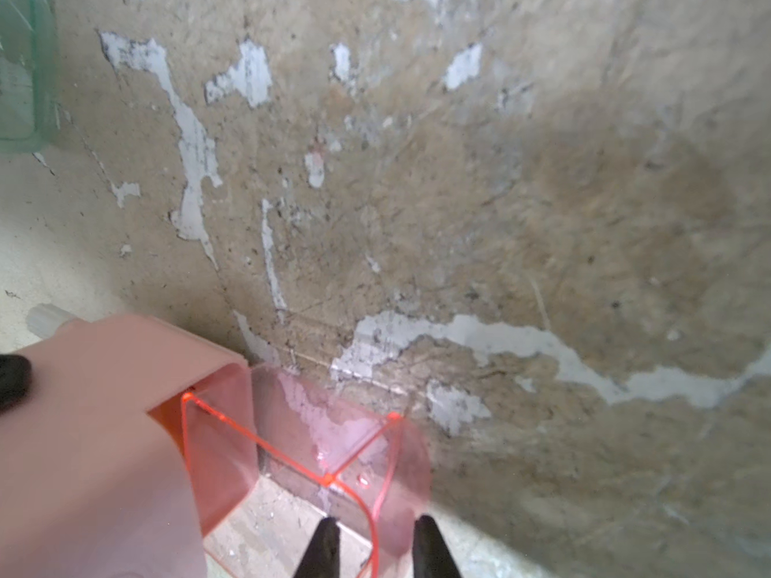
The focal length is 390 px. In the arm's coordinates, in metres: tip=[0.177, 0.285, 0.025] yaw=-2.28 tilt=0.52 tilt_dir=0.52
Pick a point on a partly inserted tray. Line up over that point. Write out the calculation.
Partly inserted tray: at (386, 481)
Where the gripper would land: (404, 491)
Offset right in the image ≈ -0.006 m
Offset up in the image ≈ 0.001 m
Image right, in the arm's axes = (cos(yaw), sin(yaw)) = (cos(-2.28), sin(-2.28)) = (-0.651, -0.759)
Image up, in the arm's axes = (-sin(yaw), cos(yaw)) = (0.759, -0.651)
Move = offset right * image right + offset up * image up = -0.006 * (-0.651, -0.759) + 0.001 * (0.759, -0.651) = (0.005, 0.004) m
New position = tip + move = (0.177, 0.285) + (0.005, 0.004) = (0.182, 0.289) m
Distance to move = sqrt(0.005^2 + 0.004^2) = 0.006 m
Already lined up (within 0.02 m)? 0.006 < 0.02, so yes
